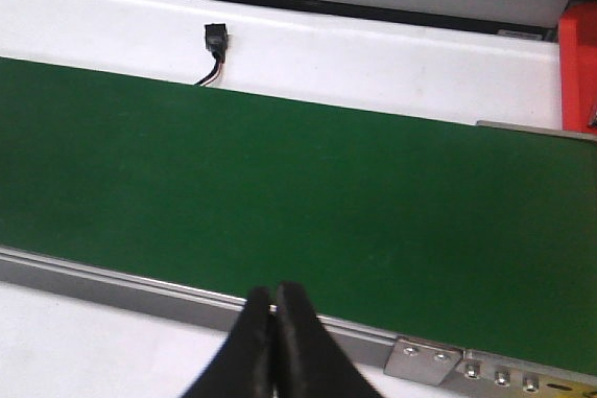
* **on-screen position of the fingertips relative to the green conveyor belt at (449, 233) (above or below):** below
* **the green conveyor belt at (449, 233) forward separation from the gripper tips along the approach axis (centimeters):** 17
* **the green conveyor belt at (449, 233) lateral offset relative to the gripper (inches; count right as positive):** 4
